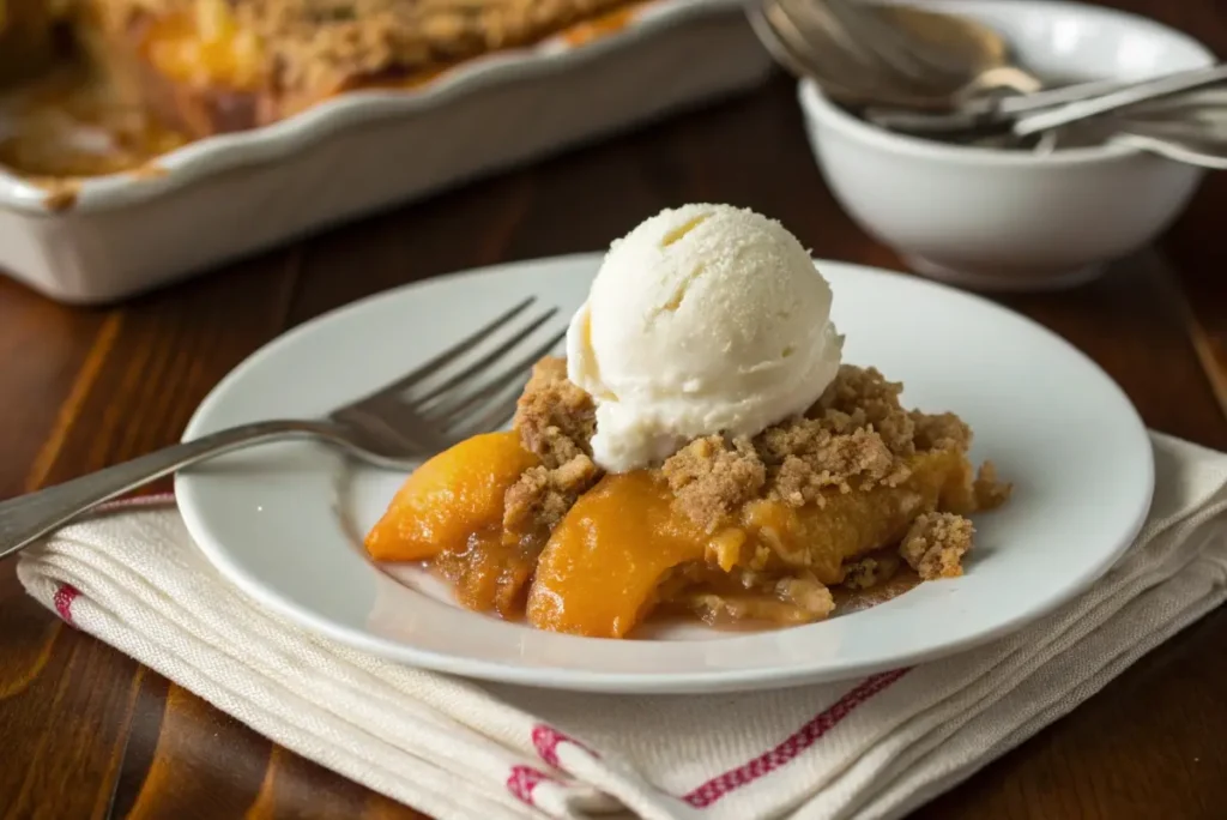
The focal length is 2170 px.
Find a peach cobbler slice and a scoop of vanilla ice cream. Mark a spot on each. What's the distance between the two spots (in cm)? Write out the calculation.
Peach cobbler slice: at (690, 511), depth ≈ 46.3 cm
Scoop of vanilla ice cream: at (700, 333), depth ≈ 47.7 cm
Gap across the image ≈ 3.9 cm
Depth gap = 47.7 - 46.3 = 1.4 cm
Total distance = √(gap across the image² + depth gap²) = √(3.9² + 1.4²) = 4.1 cm
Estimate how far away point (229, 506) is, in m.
0.482
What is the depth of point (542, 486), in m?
0.478
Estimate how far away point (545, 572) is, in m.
0.462
